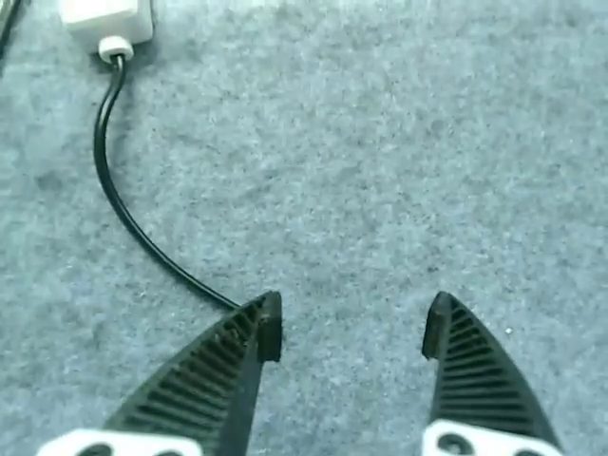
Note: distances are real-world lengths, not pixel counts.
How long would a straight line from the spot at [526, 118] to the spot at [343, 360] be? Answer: ~11.8 cm
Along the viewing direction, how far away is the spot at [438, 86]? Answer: ~17.0 cm
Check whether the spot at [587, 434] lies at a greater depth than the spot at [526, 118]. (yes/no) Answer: No
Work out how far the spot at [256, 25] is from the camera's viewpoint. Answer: ~17.2 cm
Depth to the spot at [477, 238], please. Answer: ~15.9 cm
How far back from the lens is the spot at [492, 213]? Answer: ~16.1 cm
